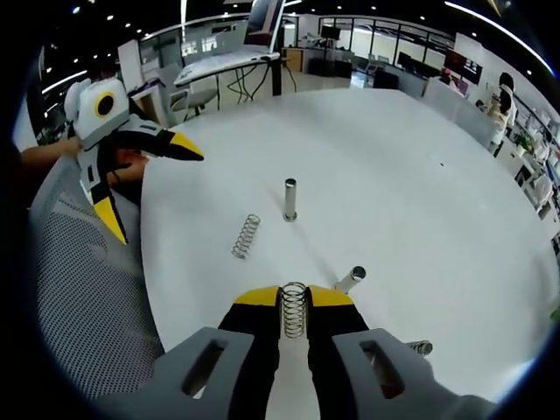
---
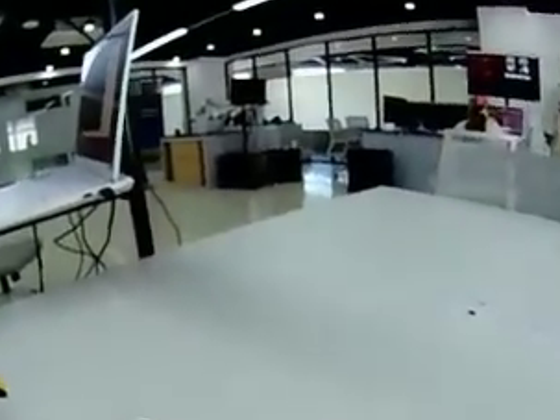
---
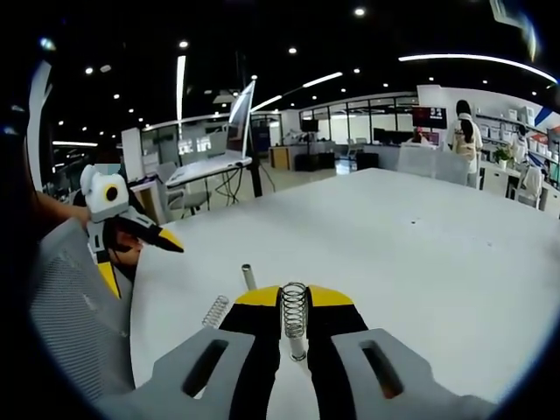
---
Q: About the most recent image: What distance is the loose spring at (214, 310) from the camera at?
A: The depth of the loose spring at (214, 310) is 21.0 centimetres.
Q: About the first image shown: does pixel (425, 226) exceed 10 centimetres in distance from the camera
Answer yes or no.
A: Yes.
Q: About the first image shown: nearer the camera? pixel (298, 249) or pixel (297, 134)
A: Between pixel (298, 249) and pixel (297, 134), the one that comes first in depth is pixel (298, 249).
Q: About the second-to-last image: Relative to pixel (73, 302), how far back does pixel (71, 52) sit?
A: Pixel (71, 52) sits deeper in the scene than pixel (73, 302), by 434.1 centimetres.
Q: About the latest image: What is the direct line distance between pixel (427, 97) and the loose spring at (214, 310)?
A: The distance of pixel (427, 97) from the loose spring at (214, 310) is about 573.2 centimetres.
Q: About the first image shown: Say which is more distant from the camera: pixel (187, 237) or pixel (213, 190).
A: In terms of distance to the camera, between pixel (187, 237) and pixel (213, 190) the larger belongs to pixel (213, 190).
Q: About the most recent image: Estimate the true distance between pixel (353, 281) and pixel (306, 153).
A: A string stretched from pixel (353, 281) to pixel (306, 153) would measure 520.7 centimetres.
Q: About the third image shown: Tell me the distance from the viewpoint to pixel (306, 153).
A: Pixel (306, 153) sits 517.6 centimetres from the camera.
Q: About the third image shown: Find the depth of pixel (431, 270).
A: From the lens, pixel (431, 270) is about 22.4 centimetres away.
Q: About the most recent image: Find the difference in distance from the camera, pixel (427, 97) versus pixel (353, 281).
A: How much farther pixel (427, 97) is than pixel (353, 281) from the camera: 298.4 centimetres.
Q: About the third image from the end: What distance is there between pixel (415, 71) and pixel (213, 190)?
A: distance from pixel (415, 71) to pixel (213, 190) is roughly 522.5 centimetres
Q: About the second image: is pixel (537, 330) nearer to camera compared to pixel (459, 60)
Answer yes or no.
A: Yes.
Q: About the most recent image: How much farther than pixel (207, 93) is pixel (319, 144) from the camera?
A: Compared with pixel (207, 93), pixel (319, 144) is farther from the lens by 116.0 centimetres.
